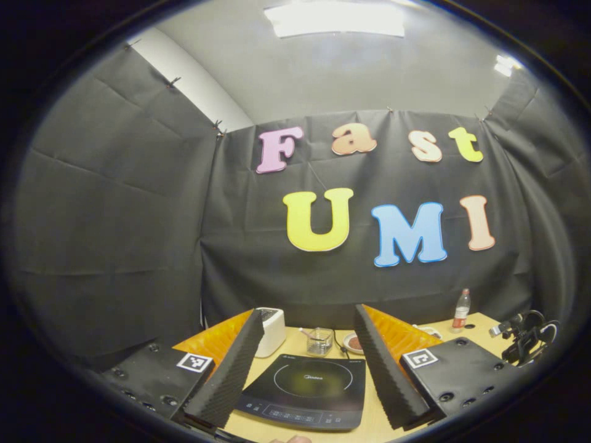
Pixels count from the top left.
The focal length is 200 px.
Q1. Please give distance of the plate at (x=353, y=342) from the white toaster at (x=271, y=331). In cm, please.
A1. 32.6 centimeters.

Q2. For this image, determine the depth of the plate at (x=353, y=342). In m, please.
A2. 0.610 meters.

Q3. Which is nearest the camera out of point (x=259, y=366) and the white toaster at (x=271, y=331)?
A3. Point (x=259, y=366).

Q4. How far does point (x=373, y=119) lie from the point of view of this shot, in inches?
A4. 40.4 inches.

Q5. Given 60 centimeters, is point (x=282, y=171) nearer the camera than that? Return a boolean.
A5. False

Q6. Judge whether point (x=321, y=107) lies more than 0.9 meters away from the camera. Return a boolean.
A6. True

